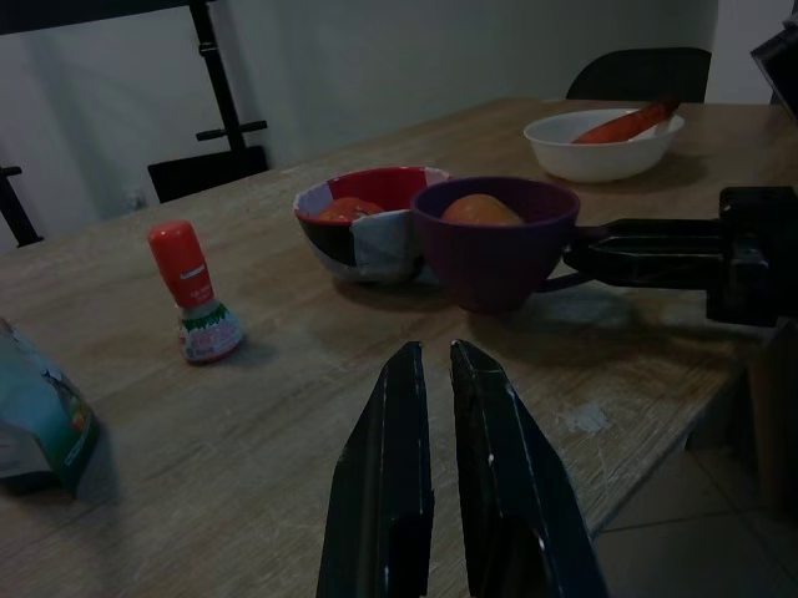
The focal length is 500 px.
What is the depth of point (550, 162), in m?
0.545
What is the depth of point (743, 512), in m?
0.970
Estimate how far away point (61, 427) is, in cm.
24.6
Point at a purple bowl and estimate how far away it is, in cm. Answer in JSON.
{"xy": [489, 267], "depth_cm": 28.1}
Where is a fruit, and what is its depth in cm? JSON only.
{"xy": [480, 208], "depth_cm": 30.9}
